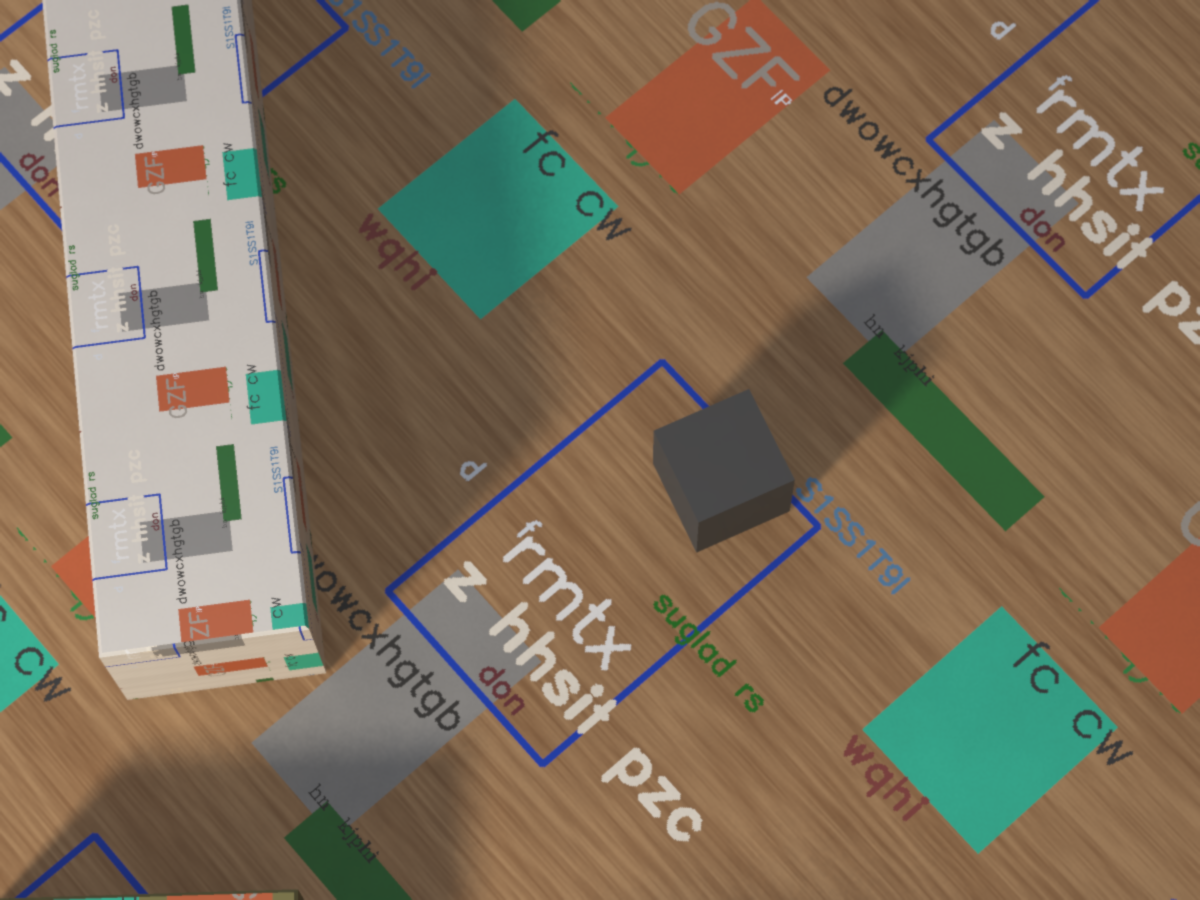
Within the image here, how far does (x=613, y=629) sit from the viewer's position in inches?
28.72

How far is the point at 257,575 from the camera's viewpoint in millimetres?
691

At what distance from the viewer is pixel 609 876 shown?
71.1 cm

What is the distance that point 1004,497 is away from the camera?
739 millimetres

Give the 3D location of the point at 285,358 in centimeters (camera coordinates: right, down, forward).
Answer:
(-7.6, -2.2, 72.9)

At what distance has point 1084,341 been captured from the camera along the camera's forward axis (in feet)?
2.465

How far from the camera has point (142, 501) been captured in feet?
2.287

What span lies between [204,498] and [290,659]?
0.144 feet

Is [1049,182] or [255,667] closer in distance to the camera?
[255,667]

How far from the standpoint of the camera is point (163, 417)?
70.3cm

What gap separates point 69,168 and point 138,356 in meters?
0.051

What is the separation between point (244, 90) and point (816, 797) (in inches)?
8.56

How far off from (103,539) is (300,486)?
0.052 meters

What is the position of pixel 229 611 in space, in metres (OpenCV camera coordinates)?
(-0.084, 0.037, 0.689)

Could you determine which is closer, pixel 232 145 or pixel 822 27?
pixel 232 145

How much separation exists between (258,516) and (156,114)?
0.105m

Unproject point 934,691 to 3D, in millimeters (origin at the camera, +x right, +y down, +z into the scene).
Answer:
(80, 58, 724)

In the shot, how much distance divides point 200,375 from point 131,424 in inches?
0.77

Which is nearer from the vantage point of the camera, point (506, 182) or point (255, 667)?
point (255, 667)

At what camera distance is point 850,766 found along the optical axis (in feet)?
2.356

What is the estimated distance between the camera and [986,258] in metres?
0.759
